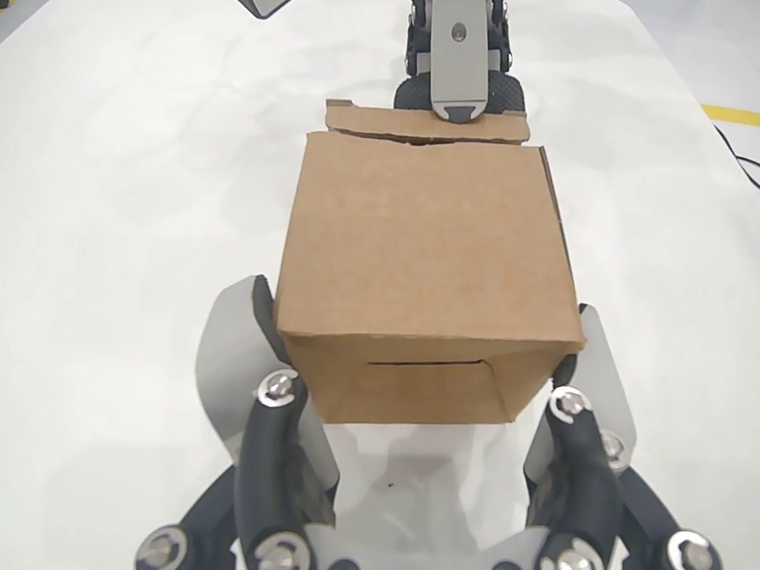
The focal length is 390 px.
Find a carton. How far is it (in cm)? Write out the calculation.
Position in the image: (427, 235)
Edges: (279, 276), (573, 278)
Size in pixels = √((573 - 279)² + (278 - 276)²) = 294 px
True size ≈ 7.7 cm
Distance from the camera = focal length · true size / size in pixels = 390 · 7.7 / 294 = 10.2 cm
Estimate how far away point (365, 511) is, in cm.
14.4
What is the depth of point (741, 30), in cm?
193.7
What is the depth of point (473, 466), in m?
0.157
